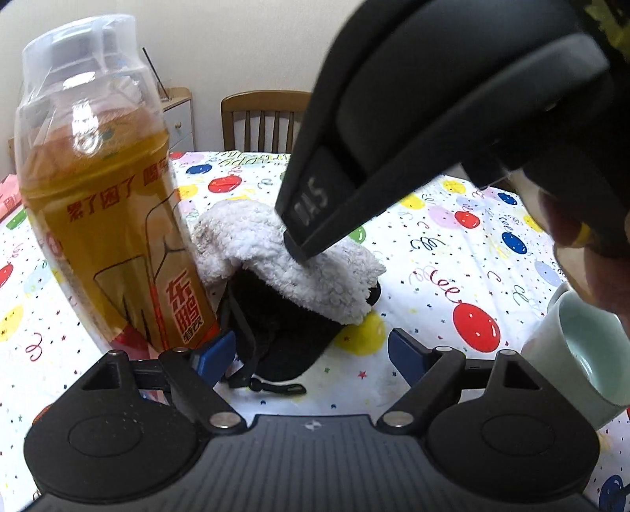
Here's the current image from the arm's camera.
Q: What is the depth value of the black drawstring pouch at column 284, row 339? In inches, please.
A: It's 7.2 in away.
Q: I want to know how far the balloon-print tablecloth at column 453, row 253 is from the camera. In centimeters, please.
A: I'd say 27.8 cm.
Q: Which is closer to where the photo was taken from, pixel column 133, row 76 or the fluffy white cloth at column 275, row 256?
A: Looks like pixel column 133, row 76.
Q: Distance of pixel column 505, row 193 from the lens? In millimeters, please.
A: Close to 426 mm.
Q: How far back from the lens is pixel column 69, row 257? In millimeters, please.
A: Close to 73 mm.
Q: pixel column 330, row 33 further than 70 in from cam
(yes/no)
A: No
